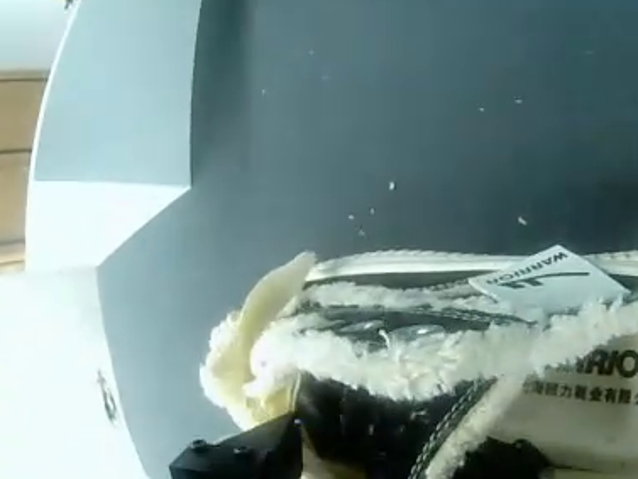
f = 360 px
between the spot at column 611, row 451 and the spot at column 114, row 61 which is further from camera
The spot at column 114, row 61, by depth.
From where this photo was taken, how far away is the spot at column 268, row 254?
About 0.23 m from the camera.
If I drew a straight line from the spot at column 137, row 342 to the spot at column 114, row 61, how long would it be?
I get 0.33 m.
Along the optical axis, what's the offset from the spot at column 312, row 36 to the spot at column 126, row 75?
Roughly 0.05 m farther from the camera.
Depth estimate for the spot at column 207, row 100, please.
The spot at column 207, row 100 sits about 0.29 m away.
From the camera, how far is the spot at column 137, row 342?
Roughly 0.41 m.
